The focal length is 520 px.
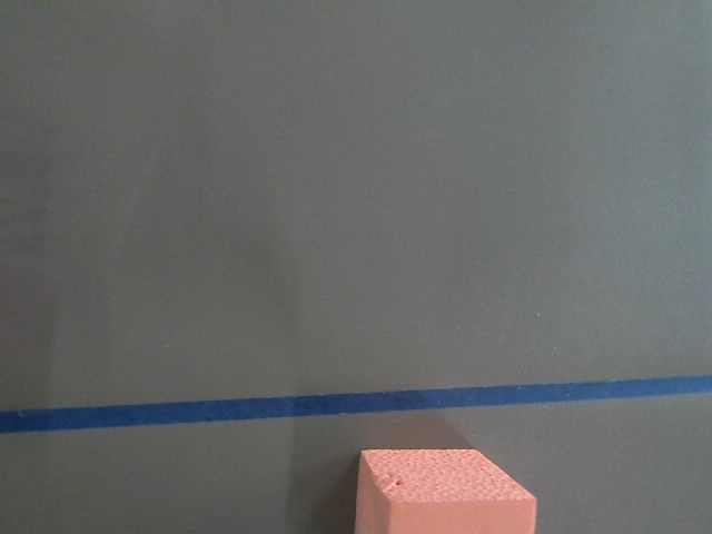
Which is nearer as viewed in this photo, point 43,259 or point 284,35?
point 43,259

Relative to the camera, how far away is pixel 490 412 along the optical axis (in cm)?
26.3

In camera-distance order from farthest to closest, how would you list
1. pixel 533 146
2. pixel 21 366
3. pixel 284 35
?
1. pixel 533 146
2. pixel 284 35
3. pixel 21 366

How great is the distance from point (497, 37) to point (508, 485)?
8.60 inches

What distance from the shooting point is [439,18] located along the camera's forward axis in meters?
0.264

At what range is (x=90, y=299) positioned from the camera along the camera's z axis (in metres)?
0.233

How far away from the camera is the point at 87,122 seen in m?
0.235

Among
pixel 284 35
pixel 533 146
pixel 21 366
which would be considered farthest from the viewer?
pixel 533 146

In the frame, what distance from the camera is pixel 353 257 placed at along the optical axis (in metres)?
0.253

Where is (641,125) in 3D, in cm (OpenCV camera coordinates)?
(15.6, -7.9, 28.2)

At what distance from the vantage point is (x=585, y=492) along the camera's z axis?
271mm

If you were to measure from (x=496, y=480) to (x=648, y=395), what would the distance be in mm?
117

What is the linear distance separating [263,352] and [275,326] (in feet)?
0.044

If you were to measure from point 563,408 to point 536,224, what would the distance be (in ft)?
0.320

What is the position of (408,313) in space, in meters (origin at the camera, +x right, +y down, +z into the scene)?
(0.026, 0.022, 0.258)

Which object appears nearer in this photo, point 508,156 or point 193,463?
point 193,463

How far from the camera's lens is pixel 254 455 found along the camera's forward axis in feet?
0.796

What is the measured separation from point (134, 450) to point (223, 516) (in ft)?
0.168

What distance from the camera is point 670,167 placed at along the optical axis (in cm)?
28.5

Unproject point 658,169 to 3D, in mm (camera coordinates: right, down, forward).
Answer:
(166, -55, 283)

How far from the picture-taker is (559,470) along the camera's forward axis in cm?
26.8

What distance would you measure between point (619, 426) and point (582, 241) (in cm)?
10.1

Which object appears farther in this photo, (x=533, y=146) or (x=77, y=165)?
(x=533, y=146)
